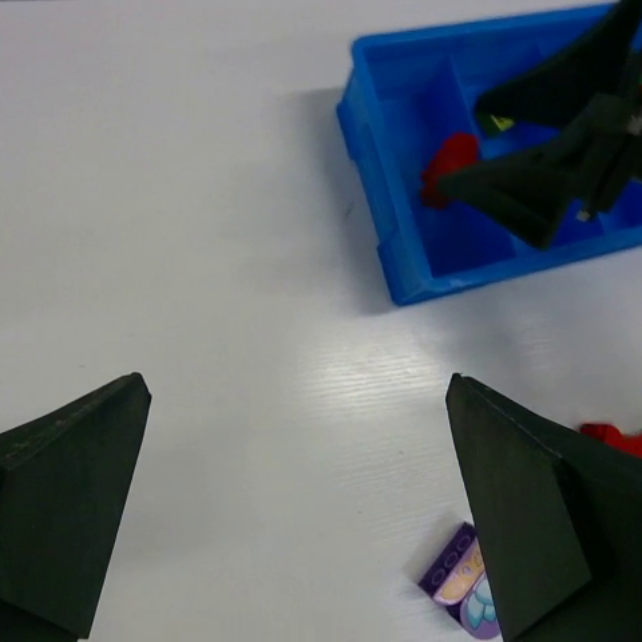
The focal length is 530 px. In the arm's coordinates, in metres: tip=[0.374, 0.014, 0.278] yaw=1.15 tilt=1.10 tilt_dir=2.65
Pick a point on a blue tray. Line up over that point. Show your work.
Blue tray: at (416, 83)
Spot straight below the gripper: (264, 423)
Gap right in the picture ≈ 0.125 m
Gap up in the picture ≈ 0.286 m
Picture right, in the arm's axes = (cos(yaw), sin(yaw)) = (cos(1.15), sin(1.15)) = (0.408, 0.913)
Picture up, in the arm's axes = (-sin(yaw), cos(yaw)) = (-0.913, 0.408)
Move = gap right × picture right + gap up × picture up = 0.125 × (0.408, 0.913) + 0.286 × (-0.913, 0.408) = (-0.210, 0.231) m
Target = tip + move = (0.374, 0.014) + (-0.210, 0.231) = (0.164, 0.245) m
Length of the move = √((-0.210)² + 0.231²) = 0.312 m
Lined up before the move (within 0.02 m)? 0.312 ≥ 0.02, so no
